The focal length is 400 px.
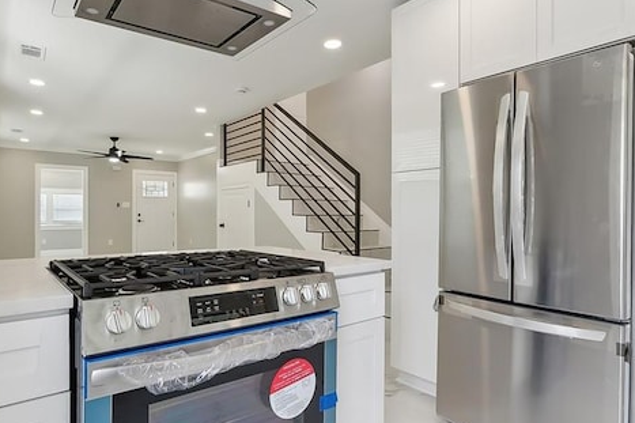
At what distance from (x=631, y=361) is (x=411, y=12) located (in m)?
2.16

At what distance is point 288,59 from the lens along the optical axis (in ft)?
12.1

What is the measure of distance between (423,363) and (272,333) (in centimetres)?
157

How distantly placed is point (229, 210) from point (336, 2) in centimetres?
398

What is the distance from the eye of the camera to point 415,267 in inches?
100

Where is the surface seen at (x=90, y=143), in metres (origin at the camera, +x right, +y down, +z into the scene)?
(-4.53, -1.35, 7.61)

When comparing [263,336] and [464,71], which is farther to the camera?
[464,71]

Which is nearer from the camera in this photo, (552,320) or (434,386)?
(552,320)

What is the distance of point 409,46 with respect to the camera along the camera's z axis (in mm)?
2626

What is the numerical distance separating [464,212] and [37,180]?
8.65 m

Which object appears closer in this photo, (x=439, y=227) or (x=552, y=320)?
(x=552, y=320)

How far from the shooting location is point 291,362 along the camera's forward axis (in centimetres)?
132

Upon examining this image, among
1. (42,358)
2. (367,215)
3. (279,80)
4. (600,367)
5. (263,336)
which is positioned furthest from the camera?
(367,215)

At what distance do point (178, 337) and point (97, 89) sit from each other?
4.15 metres

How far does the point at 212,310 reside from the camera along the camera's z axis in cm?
112

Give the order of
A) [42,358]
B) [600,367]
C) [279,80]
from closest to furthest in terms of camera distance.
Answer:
1. [42,358]
2. [600,367]
3. [279,80]

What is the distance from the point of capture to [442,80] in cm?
246

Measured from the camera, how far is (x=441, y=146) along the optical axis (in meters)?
2.29

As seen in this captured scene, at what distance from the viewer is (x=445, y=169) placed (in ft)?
7.34

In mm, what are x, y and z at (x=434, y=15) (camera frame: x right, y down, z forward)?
(682, -1163, 2508)

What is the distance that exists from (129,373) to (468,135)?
1861 millimetres

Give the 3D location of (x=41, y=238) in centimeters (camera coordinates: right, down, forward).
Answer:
(-575, 57, 781)

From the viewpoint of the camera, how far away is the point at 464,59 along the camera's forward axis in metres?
2.35
